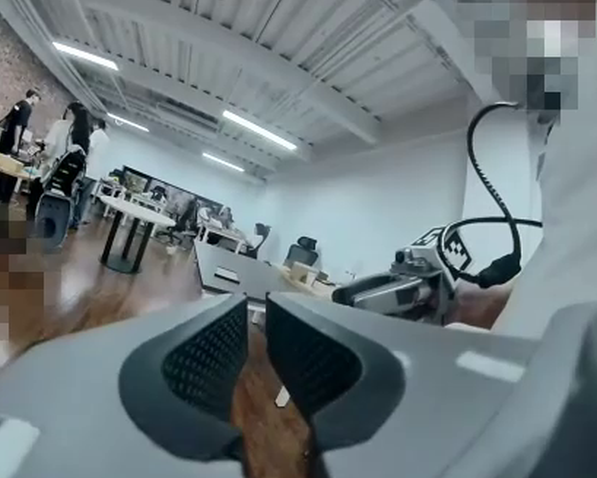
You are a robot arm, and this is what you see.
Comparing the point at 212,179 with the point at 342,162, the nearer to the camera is the point at 342,162.
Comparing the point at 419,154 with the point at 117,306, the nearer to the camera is the point at 117,306.
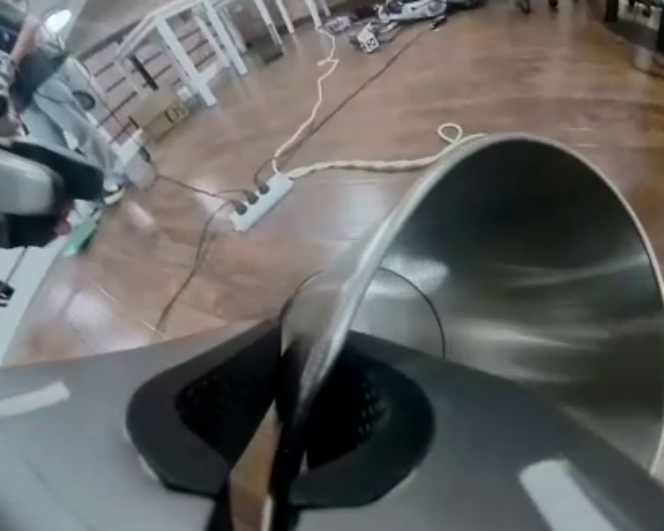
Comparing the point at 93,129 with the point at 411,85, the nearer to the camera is the point at 411,85.
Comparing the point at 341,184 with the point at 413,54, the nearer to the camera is the point at 341,184.
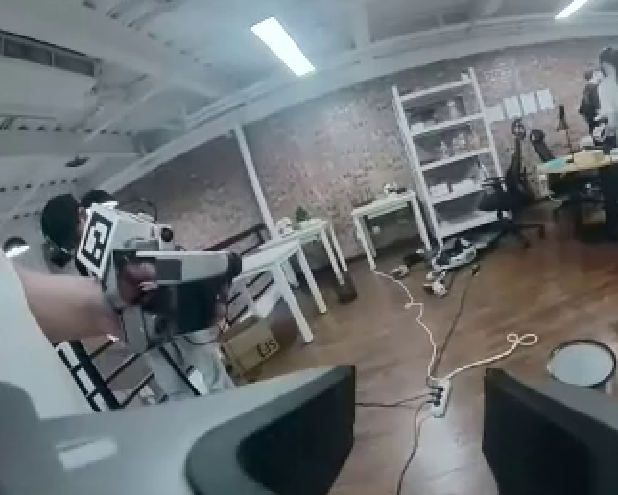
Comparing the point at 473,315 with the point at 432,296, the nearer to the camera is the point at 473,315.
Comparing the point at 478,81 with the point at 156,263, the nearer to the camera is the point at 156,263.
